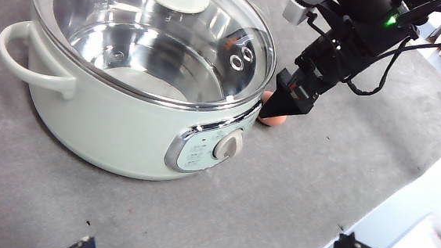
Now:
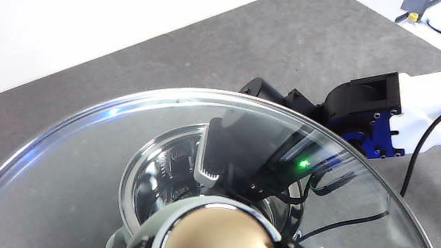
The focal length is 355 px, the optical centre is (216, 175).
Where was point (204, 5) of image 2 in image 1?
out of view
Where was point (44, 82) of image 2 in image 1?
out of view
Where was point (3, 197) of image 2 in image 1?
out of view
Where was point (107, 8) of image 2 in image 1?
out of view
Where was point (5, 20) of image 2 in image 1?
out of view
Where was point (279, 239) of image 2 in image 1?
moved
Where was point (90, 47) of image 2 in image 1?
out of view
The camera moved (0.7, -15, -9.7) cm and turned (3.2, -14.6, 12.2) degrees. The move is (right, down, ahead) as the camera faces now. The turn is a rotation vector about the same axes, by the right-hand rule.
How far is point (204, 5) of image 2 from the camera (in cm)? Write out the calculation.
In image 1: out of view, so can't triangulate
Estimated depth ~ 88.6 cm
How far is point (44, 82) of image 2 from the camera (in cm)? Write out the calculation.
In image 1: out of view, so can't triangulate
Estimated depth ~ 76.2 cm
